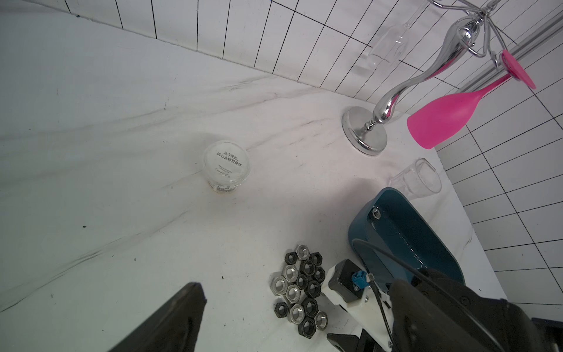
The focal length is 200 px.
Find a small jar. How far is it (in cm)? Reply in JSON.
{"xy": [225, 157], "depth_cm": 29.6}
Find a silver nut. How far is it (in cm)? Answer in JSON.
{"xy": [278, 286], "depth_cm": 30.6}
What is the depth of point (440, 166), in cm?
68.9
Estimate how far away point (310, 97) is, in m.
0.540
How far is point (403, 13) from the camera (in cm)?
45.7
